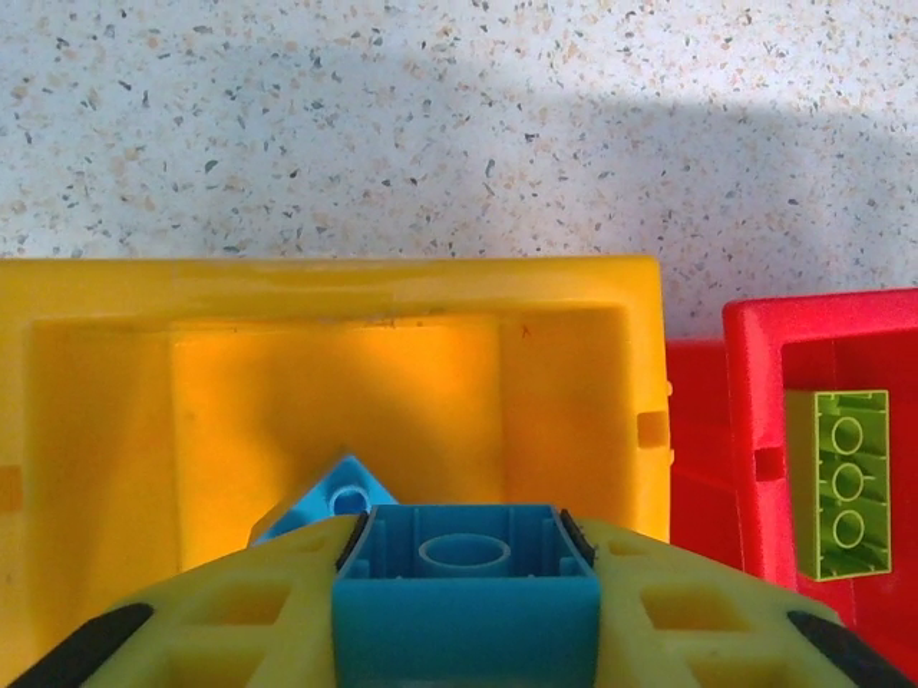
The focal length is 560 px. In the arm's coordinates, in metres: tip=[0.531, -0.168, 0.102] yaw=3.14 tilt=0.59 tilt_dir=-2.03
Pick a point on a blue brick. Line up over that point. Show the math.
Blue brick: at (466, 618)
Spot straight below the gripper: (466, 548)
Offset right in the picture ~ -0.008 m
Offset up in the picture ~ 0.001 m
Picture right, in the arm's axes = (cos(yaw), sin(yaw)) = (cos(3.14), sin(3.14)) = (-1.000, 0.002)
Picture up, in the arm's axes = (-sin(yaw), cos(yaw)) = (-0.002, -1.000)
Move = offset right * picture right + offset up * picture up = -0.008 * (-1.000, 0.002) + 0.001 * (-0.002, -1.000) = (0.008, -0.001) m
Goal = tip + move = (0.531, -0.168) + (0.008, -0.001) = (0.539, -0.169) m
Distance to move = sqrt(0.008**2 + (-0.001)**2) = 0.008 m
Lined up before the move (within 0.02 m)? 0.008 < 0.02, so yes
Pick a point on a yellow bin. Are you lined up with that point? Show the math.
Yellow bin: at (332, 280)
Spot straight below the gripper: (466, 548)
Offset right in the picture ~ -0.022 m
Offset up in the picture ~ 0.045 m
Picture right, in the arm's axes = (cos(yaw), sin(yaw)) = (cos(3.14), sin(3.14)) = (-1.000, 0.002)
Picture up, in the arm's axes = (-sin(yaw), cos(yaw)) = (-0.002, -1.000)
Move = offset right * picture right + offset up * picture up = -0.022 * (-1.000, 0.002) + 0.045 * (-0.002, -1.000) = (0.022, -0.045) m
Goal = tip + move = (0.531, -0.168) + (0.022, -0.045) = (0.553, -0.213) m
Distance to move = sqrt(0.022**2 + (-0.045)**2) = 0.050 m
Lined up (within 0.02 m)? 0.050 >= 0.02, so no
